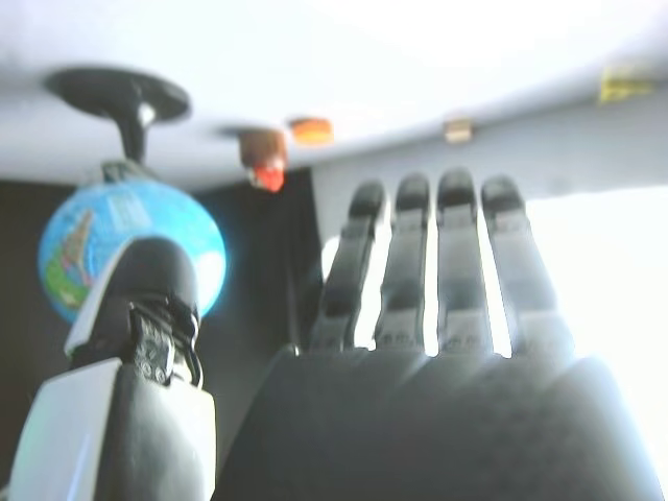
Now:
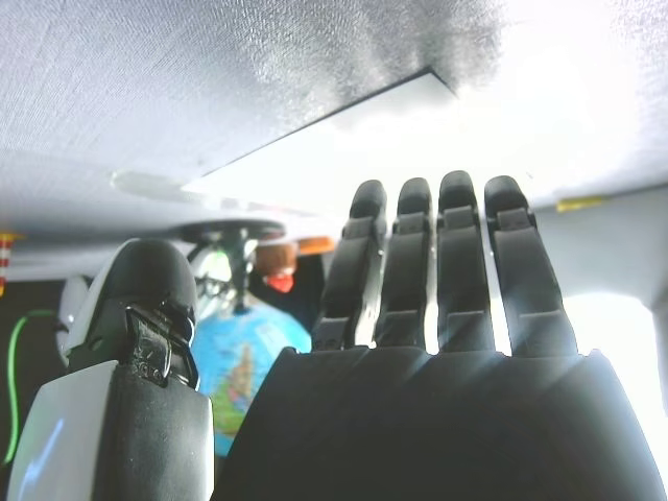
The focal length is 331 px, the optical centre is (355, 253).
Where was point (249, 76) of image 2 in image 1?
out of view
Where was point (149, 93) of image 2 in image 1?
out of view
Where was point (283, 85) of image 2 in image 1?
out of view
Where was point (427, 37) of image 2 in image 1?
out of view
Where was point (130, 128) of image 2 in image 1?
out of view
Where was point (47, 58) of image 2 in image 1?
out of view
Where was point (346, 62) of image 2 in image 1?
out of view
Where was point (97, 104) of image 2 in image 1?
out of view
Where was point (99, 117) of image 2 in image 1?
out of view
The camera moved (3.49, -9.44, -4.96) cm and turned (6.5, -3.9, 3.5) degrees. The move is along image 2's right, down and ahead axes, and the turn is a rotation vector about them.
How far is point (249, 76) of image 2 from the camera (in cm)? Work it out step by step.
Match in image 1: out of view, so can't triangulate
Depth: about 11.4 cm
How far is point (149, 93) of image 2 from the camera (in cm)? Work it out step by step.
Match in image 1: out of view, so can't triangulate
Depth: about 11.6 cm
